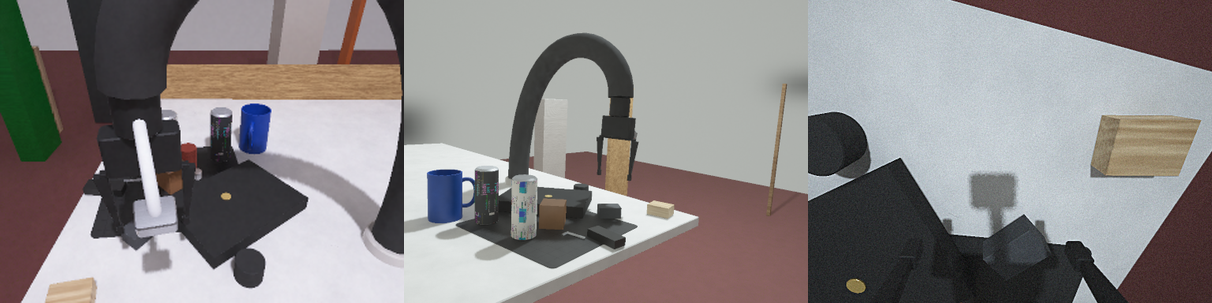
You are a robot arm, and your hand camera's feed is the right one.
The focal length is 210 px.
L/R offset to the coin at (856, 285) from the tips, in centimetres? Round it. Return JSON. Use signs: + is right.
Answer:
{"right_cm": -14}
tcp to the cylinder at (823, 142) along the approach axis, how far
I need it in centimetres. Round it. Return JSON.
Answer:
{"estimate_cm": 5}
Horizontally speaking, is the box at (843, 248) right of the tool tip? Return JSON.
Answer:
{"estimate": false}
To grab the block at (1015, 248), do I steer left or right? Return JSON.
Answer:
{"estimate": "right"}
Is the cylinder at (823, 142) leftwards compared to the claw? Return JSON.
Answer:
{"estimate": true}
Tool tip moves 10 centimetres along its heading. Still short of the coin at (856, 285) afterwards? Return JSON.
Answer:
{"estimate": false}
